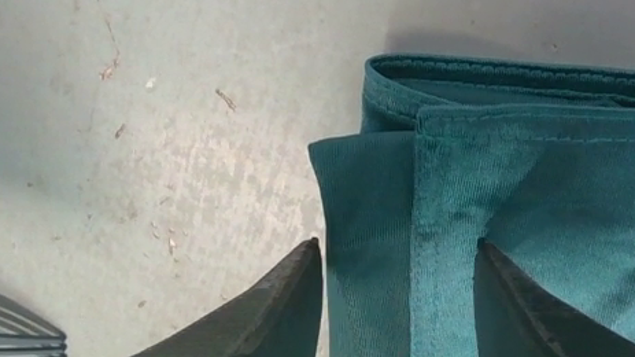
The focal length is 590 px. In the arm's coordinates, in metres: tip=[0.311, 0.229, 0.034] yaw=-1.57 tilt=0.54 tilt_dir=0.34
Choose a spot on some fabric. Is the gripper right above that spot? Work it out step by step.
Fabric: at (524, 155)
Where the gripper would land: (397, 252)
Offset right in the picture ≈ 0.029 m
Offset up in the picture ≈ 0.028 m
Picture right, in the arm's axes = (cos(yaw), sin(yaw)) = (cos(-1.57), sin(-1.57)) = (0.001, -1.000)
Picture up, in the arm's axes = (-sin(yaw), cos(yaw)) = (1.000, 0.001)
Move = offset right × picture right + offset up × picture up = 0.029 × (0.001, -1.000) + 0.028 × (1.000, 0.001) = (0.028, -0.029) m
New position = tip + move = (0.311, 0.229) + (0.028, -0.029) = (0.339, 0.200) m
Distance to move = √(0.028² + (-0.029)²) = 0.040 m
Lined up (within 0.02 m)? 0.040 ≥ 0.02, so no
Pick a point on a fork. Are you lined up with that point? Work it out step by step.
Fork: at (28, 345)
Where the gripper would land: (397, 252)
Offset right in the picture ≈ -0.144 m
Offset up in the picture ≈ -0.065 m
Picture right, in the arm's axes = (cos(yaw), sin(yaw)) = (cos(-1.57), sin(-1.57)) = (0.001, -1.000)
Picture up, in the arm's axes = (-sin(yaw), cos(yaw)) = (1.000, 0.001)
Move = offset right × picture right + offset up × picture up = -0.144 × (0.001, -1.000) + (-0.065) × (1.000, 0.001) = (-0.065, 0.144) m
New position = tip + move = (0.311, 0.229) + (-0.065, 0.144) = (0.246, 0.373) m
Distance to move = √((-0.065)² + 0.144²) = 0.158 m
Lined up (within 0.02 m)? 0.158 ≥ 0.02, so no
